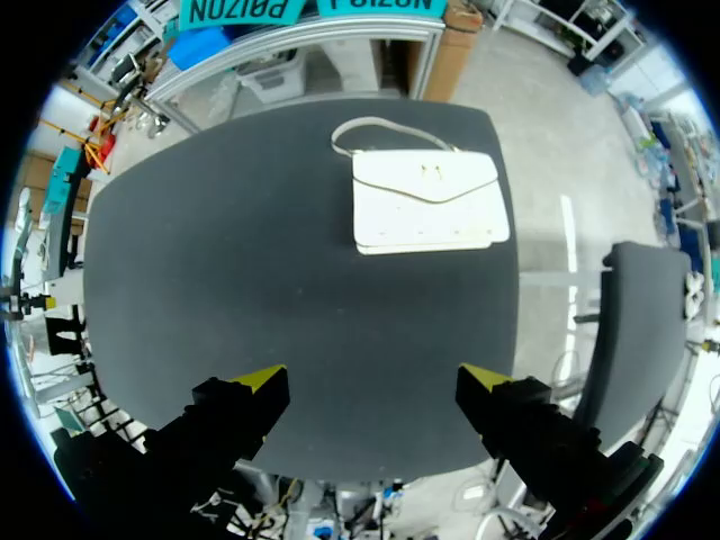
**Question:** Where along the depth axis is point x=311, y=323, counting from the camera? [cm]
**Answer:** Close to 32.7 cm.

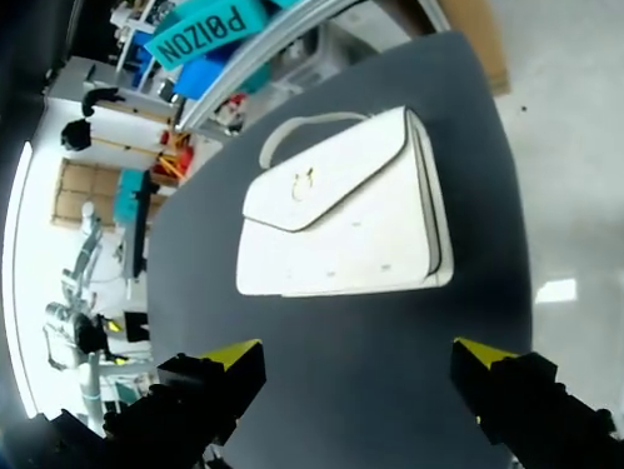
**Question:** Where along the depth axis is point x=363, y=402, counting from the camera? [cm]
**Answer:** Close to 21.4 cm.

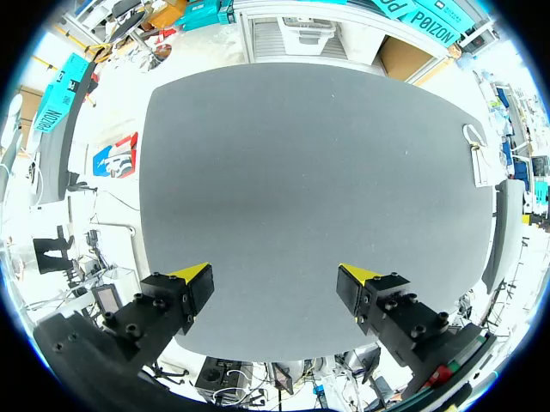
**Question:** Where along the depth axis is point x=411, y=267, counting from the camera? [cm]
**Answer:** Close to 32.1 cm.

